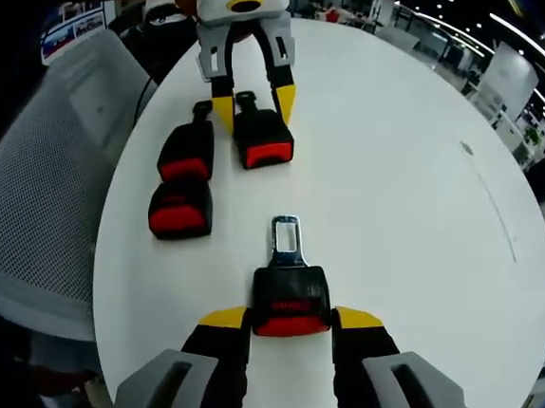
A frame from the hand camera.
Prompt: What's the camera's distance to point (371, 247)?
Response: Somewhere near 163 millimeters.

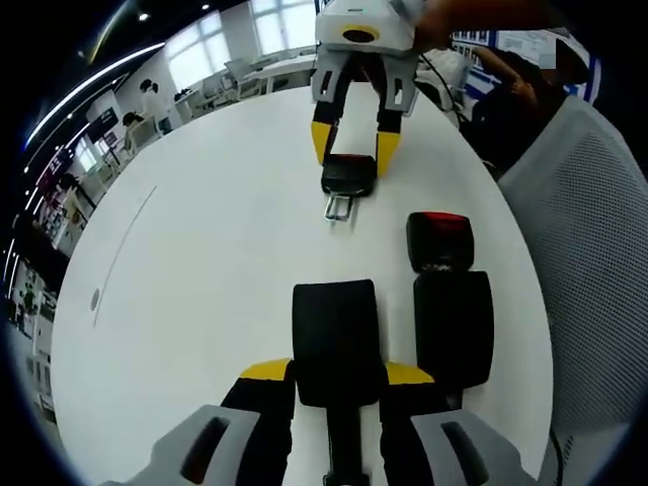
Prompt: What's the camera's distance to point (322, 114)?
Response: Somewhere near 183 millimeters.

